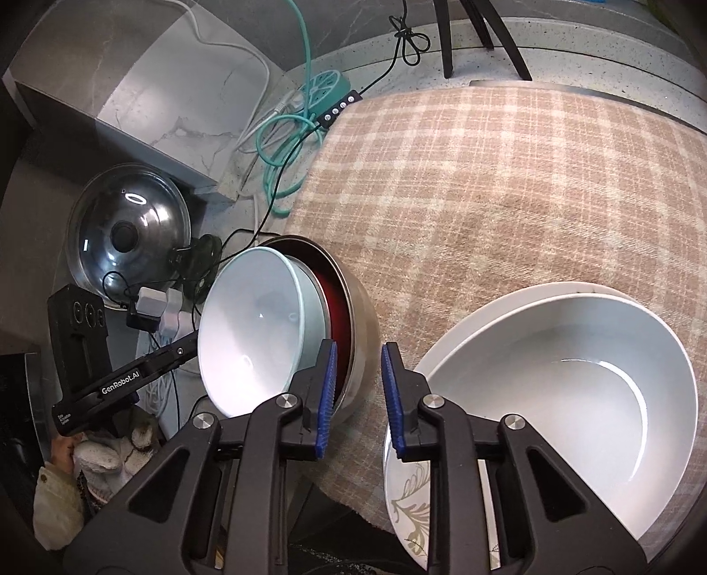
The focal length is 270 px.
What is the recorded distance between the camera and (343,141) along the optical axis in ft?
0.935

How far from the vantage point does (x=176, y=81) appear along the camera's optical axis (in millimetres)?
295

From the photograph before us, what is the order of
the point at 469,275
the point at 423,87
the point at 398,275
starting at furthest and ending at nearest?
the point at 423,87 > the point at 398,275 > the point at 469,275

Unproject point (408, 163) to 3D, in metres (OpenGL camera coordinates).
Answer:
(0.049, 0.106, -0.230)

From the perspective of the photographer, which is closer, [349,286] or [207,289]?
[349,286]

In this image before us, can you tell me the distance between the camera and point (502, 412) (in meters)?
0.131

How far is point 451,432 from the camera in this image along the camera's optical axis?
0.062 meters

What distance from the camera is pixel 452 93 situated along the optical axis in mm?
225

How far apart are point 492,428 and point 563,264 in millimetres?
131

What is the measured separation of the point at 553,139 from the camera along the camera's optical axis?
0.157 meters

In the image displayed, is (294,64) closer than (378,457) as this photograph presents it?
No

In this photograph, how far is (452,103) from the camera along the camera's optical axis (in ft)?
0.726

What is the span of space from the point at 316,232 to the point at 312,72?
401 mm

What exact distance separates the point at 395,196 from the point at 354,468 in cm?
23.4

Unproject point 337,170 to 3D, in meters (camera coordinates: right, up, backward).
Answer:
(-0.019, 0.118, -0.277)

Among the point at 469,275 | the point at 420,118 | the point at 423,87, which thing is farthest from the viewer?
the point at 423,87

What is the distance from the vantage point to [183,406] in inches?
15.90

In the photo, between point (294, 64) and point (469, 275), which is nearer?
point (469, 275)

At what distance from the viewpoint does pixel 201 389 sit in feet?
1.234

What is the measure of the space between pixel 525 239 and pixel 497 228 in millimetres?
22

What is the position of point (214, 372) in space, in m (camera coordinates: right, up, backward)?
(-0.099, -0.065, -0.165)

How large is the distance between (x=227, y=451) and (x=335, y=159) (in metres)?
0.289

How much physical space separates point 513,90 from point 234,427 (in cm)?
32.5
